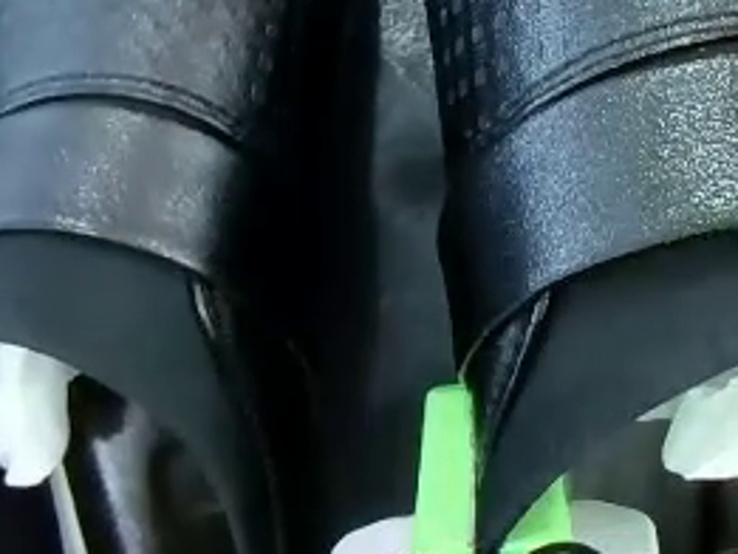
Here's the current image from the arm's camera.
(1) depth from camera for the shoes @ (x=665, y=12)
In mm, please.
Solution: 110 mm
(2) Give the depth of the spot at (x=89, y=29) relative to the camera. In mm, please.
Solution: 161 mm
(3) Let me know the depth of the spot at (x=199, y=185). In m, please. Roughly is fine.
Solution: 0.15 m
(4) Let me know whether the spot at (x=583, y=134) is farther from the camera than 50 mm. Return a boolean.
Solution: True
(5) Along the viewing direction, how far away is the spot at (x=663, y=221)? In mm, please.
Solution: 104 mm
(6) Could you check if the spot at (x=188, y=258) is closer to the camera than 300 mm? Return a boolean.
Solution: True
